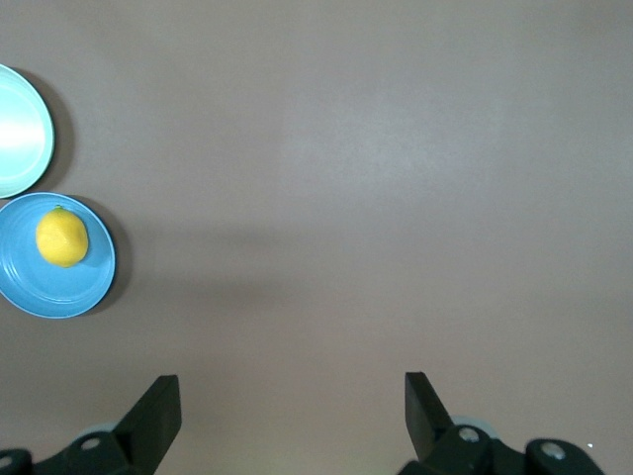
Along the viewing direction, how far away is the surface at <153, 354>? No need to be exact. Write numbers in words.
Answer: twenty-five inches
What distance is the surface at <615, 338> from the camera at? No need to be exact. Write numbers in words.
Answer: twenty-five inches
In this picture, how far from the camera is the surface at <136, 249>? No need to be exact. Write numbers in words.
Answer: twenty-four inches
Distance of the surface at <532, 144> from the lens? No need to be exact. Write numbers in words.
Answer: twenty-three inches
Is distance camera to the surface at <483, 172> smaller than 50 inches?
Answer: yes
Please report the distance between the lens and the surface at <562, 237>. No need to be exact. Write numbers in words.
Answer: twenty-four inches
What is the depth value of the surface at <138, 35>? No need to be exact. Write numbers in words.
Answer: twenty-two inches
